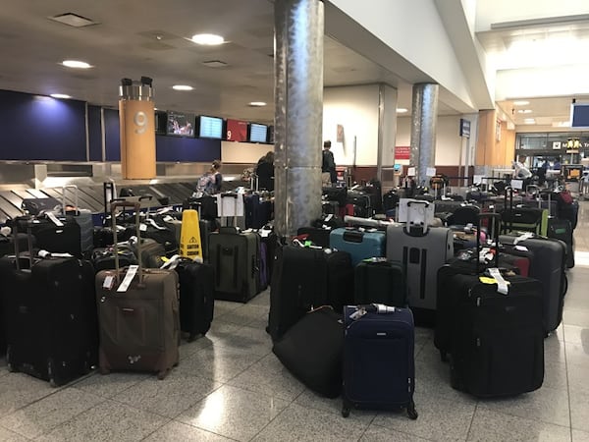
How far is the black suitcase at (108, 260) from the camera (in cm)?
362.1
